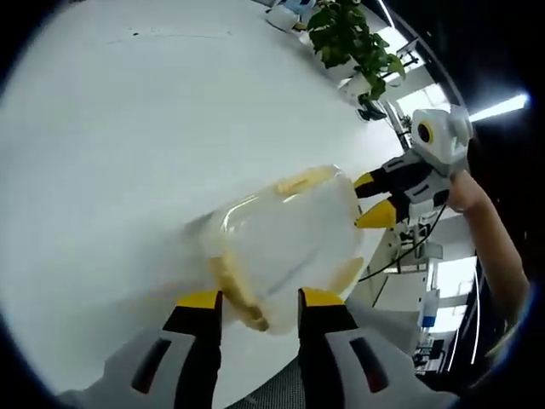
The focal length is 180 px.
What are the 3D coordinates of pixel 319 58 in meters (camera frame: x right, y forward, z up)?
(0.179, 0.452, 0.513)

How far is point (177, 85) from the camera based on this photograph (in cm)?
17.5

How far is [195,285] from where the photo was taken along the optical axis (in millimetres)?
150

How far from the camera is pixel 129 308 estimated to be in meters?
0.10

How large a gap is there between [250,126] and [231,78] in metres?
0.10

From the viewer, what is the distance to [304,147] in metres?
0.29

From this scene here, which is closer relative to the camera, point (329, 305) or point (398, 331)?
point (329, 305)

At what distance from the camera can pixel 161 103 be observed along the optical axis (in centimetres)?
16.0

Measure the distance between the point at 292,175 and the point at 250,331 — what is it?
0.21 metres

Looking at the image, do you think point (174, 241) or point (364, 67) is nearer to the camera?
point (174, 241)

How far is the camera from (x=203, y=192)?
175mm

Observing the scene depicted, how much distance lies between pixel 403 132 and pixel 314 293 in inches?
122.12

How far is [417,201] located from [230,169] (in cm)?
21.4

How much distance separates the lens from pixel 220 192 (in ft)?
0.62

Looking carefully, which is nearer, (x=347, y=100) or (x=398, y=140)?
(x=347, y=100)

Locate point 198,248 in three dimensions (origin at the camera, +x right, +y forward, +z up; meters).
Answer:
(-0.066, 0.161, -0.040)

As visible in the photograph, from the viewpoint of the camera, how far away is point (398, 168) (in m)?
0.20
